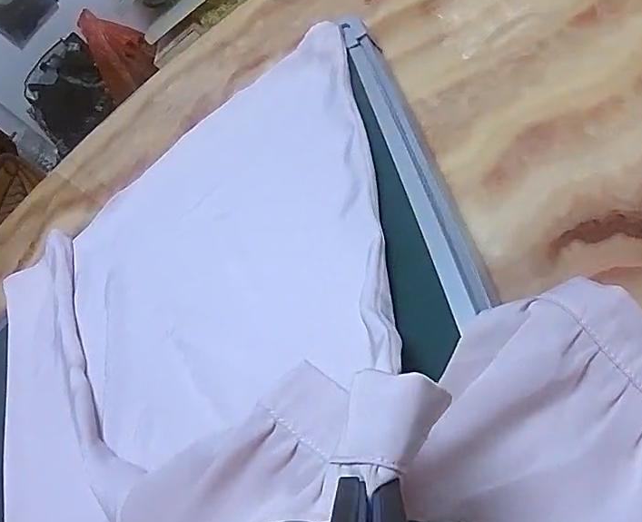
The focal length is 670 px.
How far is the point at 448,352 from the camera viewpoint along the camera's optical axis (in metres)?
0.273

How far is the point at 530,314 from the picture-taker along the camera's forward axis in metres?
0.237

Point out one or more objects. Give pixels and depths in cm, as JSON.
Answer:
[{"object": "dark green mat", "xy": [411, 241], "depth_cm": 32.4}]

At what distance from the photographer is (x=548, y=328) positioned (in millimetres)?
228

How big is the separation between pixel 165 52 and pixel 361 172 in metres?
1.800

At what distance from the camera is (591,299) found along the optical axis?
23.6cm

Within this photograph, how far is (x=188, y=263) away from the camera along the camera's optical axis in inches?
17.43

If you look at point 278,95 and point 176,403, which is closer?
point 176,403

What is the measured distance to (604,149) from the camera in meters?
0.297

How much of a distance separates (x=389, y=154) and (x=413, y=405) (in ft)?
0.850

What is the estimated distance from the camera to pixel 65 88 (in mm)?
2130

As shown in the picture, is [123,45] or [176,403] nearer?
[176,403]

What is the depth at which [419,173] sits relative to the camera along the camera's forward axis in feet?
1.145

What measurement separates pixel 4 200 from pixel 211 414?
1529 mm

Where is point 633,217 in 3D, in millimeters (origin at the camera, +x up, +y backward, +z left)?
(21, -267, -131)

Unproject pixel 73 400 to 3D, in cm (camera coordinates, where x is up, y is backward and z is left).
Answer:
(-9.4, -44.6, 17.4)

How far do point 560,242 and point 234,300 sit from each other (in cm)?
18.6
